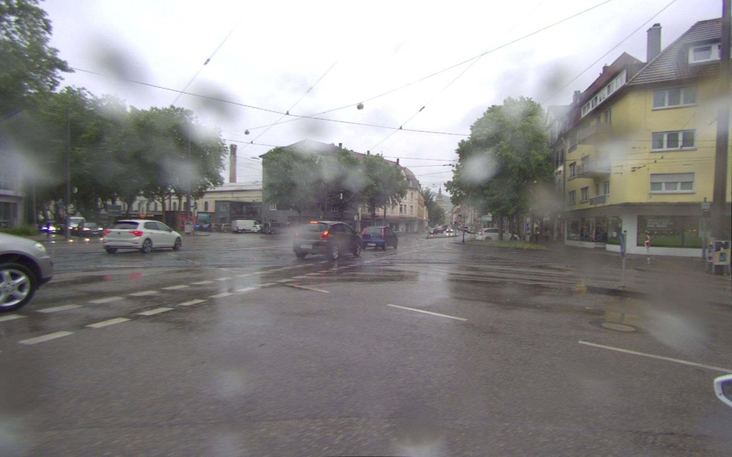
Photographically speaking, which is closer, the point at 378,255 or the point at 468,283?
the point at 468,283

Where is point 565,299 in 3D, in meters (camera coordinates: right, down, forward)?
(4.00, 1.33, 7.64)

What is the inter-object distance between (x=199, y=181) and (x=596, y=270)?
63438mm

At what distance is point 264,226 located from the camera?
207 feet

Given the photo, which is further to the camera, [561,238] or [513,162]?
[561,238]

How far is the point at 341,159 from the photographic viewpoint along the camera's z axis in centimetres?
6391

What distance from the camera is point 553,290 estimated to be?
8.77 m

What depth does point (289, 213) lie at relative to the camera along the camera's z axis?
69245 millimetres

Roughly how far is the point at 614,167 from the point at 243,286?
97.5 feet

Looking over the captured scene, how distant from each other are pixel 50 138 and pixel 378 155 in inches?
2070

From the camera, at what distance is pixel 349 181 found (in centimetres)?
6317

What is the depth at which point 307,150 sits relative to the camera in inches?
2366

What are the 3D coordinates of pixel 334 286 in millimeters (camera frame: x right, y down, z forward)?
(-767, 1178, 8327)

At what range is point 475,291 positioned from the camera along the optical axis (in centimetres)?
835

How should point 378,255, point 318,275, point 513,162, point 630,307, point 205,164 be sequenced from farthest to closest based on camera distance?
point 205,164, point 513,162, point 378,255, point 318,275, point 630,307

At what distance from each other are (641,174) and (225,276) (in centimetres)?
2846

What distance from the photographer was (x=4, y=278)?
5590mm

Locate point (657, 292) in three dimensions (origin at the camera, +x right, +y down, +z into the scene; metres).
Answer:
(6.54, 1.33, 8.50)

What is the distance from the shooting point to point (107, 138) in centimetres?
5565

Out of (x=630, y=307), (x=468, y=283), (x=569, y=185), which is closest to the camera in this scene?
(x=630, y=307)

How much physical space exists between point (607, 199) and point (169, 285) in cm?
2879

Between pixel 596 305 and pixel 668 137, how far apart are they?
2569cm
